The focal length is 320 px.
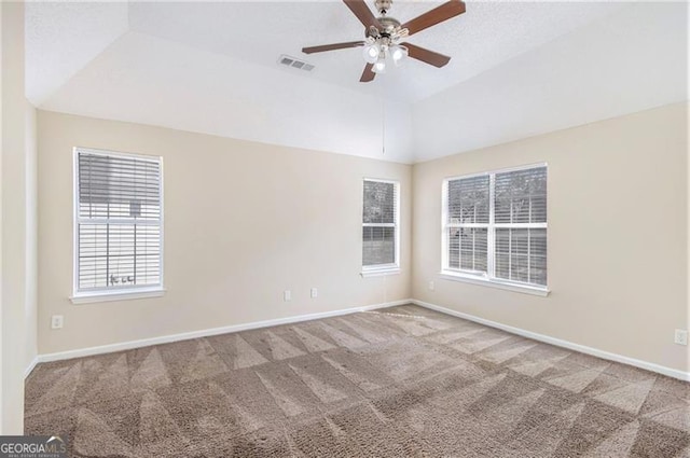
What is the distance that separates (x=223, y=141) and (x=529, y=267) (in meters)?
4.20

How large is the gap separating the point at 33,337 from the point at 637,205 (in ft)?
19.5

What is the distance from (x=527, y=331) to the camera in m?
4.00

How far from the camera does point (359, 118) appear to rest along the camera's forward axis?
169 inches

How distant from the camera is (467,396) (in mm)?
2600

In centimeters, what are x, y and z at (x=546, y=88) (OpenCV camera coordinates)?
(202, -141, 321)

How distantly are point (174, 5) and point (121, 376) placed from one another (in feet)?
10.2

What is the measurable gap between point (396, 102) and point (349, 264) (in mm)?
2471

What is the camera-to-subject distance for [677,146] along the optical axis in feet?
9.41

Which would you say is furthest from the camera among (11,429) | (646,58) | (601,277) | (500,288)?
(500,288)

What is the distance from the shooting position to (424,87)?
149 inches

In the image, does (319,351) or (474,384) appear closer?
(474,384)

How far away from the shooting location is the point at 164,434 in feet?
6.87

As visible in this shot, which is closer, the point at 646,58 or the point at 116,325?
the point at 646,58

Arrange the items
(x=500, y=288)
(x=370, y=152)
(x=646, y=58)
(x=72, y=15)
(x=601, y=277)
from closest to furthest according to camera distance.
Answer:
(x=72, y=15) < (x=646, y=58) < (x=601, y=277) < (x=500, y=288) < (x=370, y=152)

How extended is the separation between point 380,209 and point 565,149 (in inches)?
107

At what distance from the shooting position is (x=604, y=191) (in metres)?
3.33

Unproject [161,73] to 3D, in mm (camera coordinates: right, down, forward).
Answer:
(-1762, -1488, 3064)

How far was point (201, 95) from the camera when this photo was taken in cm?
341

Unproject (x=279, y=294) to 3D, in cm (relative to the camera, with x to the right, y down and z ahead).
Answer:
(-91, 92, 447)

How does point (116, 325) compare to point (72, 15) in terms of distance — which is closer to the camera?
point (72, 15)

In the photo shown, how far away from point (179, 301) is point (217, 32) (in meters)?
2.88

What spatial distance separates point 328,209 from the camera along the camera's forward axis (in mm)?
4875
